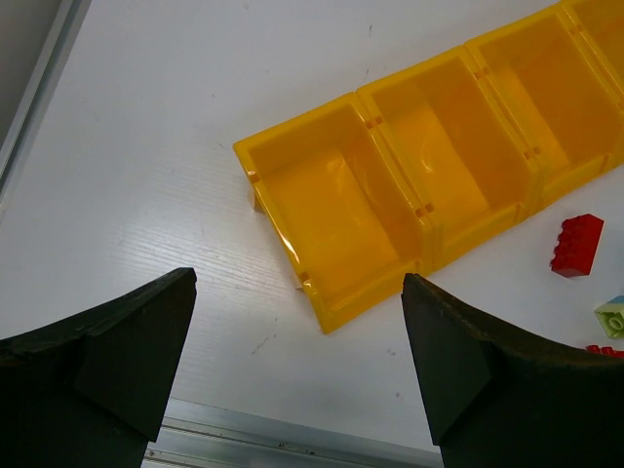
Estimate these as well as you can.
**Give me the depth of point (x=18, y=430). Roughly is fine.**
6 cm.

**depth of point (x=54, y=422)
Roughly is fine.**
7 cm.

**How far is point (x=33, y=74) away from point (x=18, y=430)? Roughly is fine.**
45 cm.

